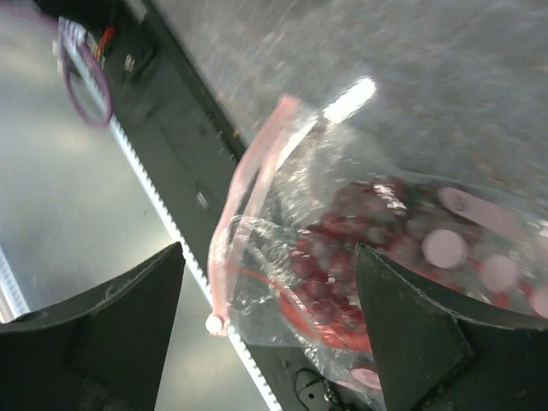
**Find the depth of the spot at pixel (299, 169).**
Roughly 0.340 m from the viewpoint.

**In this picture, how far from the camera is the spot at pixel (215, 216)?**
0.383 m or so.

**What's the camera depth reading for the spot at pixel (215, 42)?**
It's about 0.366 m away.

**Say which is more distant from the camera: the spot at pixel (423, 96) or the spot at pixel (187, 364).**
The spot at pixel (187, 364) sits farther back.

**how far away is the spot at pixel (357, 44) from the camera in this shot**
Somewhere near 0.306 m.

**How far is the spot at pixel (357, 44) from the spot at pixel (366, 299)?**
Just about 0.257 m.

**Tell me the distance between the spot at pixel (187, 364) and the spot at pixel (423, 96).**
About 0.403 m, straight-line.

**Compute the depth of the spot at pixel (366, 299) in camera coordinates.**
0.133 m.

